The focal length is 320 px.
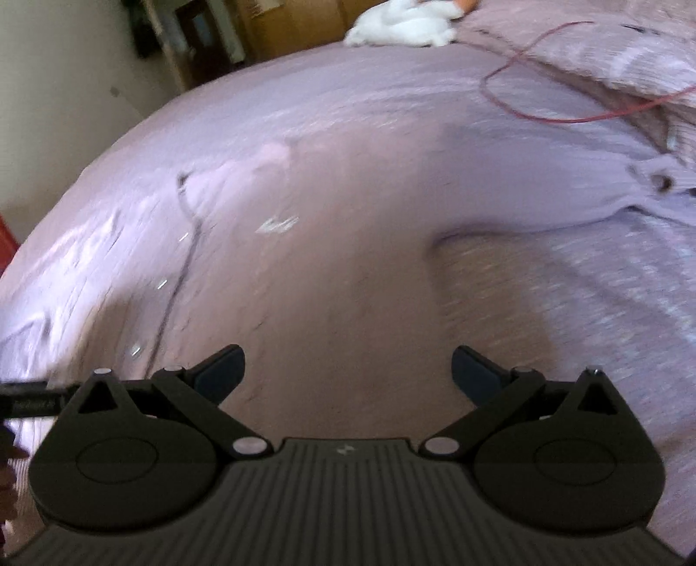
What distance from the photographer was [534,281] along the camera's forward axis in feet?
0.55

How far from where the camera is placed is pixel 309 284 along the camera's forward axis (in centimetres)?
20.5

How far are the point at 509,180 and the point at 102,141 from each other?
2654 millimetres

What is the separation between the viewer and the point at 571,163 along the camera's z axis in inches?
9.16

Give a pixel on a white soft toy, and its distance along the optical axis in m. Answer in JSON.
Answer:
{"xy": [404, 24], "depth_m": 0.718}

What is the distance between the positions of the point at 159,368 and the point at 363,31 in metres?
1.13

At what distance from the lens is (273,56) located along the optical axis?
7.562ft

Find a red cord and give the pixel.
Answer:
[564,120]

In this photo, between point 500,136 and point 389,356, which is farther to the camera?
point 500,136

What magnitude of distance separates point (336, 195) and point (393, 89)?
0.951 ft

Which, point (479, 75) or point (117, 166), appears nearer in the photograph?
point (479, 75)

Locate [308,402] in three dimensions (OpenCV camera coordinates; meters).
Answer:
(-0.021, 0.063, 0.152)

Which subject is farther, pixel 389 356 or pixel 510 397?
pixel 389 356

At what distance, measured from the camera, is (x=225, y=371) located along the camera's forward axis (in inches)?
4.11

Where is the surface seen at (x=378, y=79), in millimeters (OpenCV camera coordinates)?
(50, -348, 502)

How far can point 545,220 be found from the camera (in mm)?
196

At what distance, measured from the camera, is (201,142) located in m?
0.50

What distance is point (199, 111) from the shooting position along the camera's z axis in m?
0.73

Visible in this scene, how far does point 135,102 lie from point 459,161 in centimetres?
298.7
